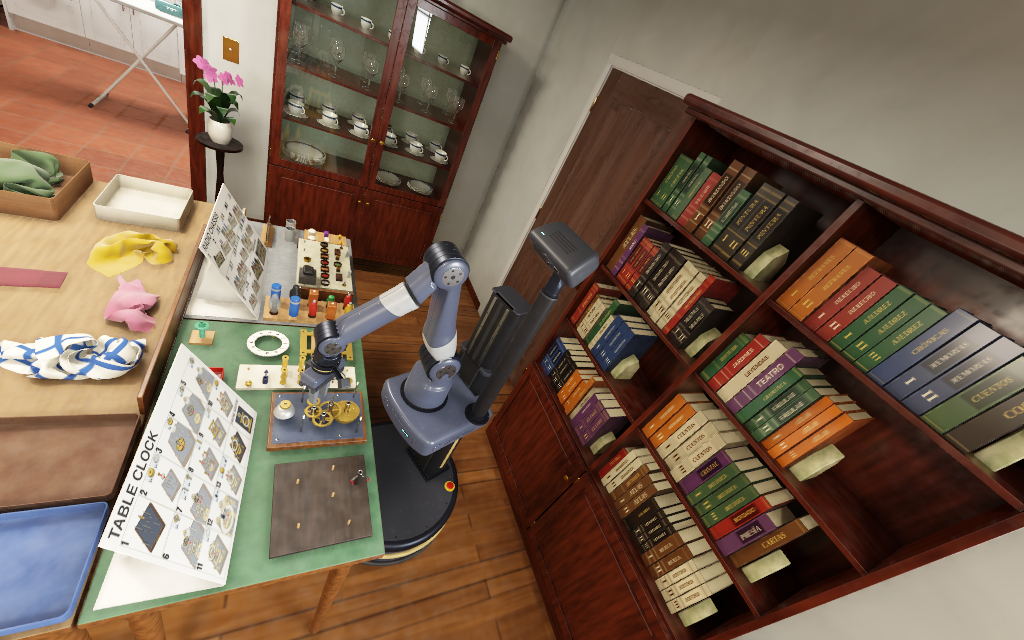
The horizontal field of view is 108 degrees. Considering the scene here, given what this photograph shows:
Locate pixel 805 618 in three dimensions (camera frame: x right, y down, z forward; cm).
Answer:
(92.4, 94.0, 119.0)

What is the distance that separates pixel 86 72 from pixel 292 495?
5.141 meters

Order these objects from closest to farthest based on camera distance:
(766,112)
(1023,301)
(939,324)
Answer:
(939,324) → (1023,301) → (766,112)

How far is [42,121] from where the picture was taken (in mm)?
2793

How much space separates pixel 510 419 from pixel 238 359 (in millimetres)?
1340

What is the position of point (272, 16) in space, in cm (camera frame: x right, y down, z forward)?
(-137.3, -174.0, 216.8)

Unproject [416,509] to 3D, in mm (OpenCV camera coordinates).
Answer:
(-401, 796, 1587)

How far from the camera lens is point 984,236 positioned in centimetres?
71.7

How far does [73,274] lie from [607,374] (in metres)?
1.832

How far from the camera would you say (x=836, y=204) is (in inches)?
47.00

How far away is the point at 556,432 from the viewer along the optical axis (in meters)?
1.784

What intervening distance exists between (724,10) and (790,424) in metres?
1.699

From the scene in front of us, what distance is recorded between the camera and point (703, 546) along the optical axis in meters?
1.281

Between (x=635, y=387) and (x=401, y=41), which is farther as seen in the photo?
(x=401, y=41)

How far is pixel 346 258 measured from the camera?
5.490ft

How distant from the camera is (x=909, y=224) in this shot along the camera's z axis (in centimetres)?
86.6

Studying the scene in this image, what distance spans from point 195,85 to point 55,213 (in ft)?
4.898

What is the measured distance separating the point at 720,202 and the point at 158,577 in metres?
1.729

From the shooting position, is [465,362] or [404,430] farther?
[465,362]

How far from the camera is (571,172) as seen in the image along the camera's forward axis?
2413mm

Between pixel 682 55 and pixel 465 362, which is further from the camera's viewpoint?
pixel 682 55

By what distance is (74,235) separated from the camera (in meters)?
1.245

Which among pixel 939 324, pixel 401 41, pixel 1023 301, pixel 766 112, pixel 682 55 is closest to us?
pixel 939 324
